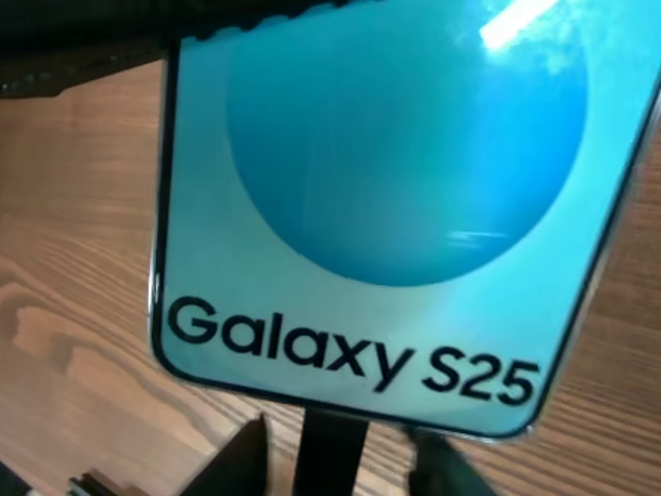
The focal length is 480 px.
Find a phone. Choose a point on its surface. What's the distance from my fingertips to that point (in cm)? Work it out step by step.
Where the fingertips would meet: at (341, 443), depth ≈ 9.5 cm
Phone: at (404, 135), depth ≈ 6.8 cm
Forward = object depth − fingertip depth = 6.8 − 9.5 = -2.7 cm
Right of the fingertips ≈ 0.9 cm
Down from the fingertips ≈ -5.3 cm
Distance = √(forward² + right² + down²) = √((-2.7)² + 0.9² + (-5.3)²) = 6.0 cm
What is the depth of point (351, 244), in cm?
7.3
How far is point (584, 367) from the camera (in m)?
0.27
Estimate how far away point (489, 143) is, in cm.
6.8
